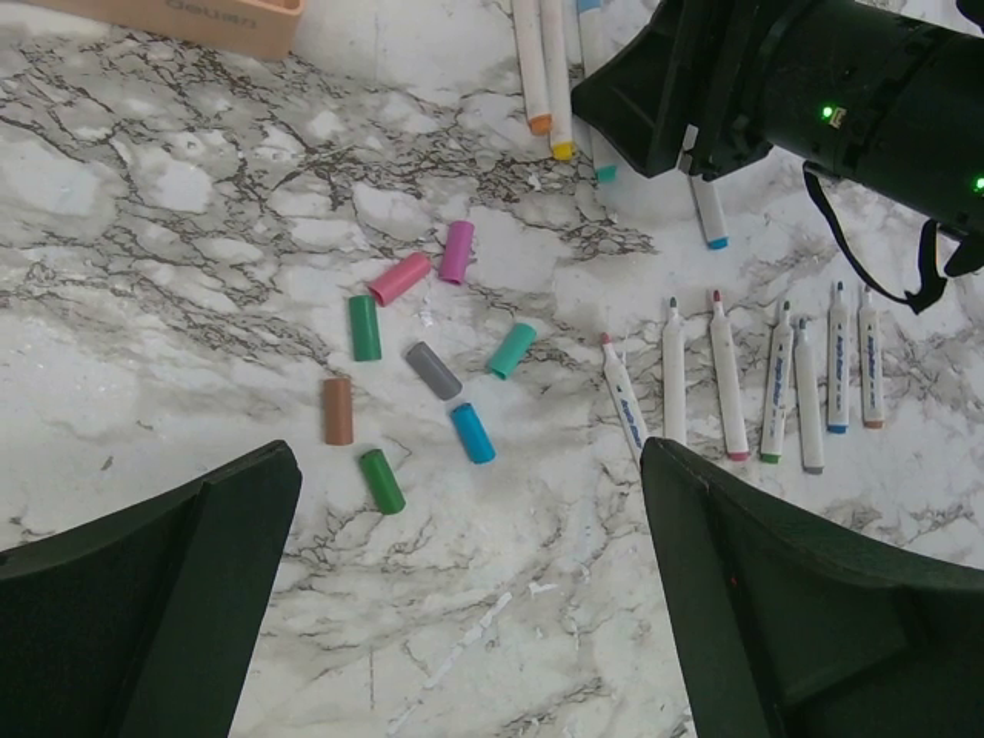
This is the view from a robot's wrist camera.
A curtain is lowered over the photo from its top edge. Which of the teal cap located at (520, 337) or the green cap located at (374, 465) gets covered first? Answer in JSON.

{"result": "the teal cap"}

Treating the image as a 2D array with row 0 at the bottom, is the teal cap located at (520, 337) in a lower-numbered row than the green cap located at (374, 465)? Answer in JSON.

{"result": "no"}

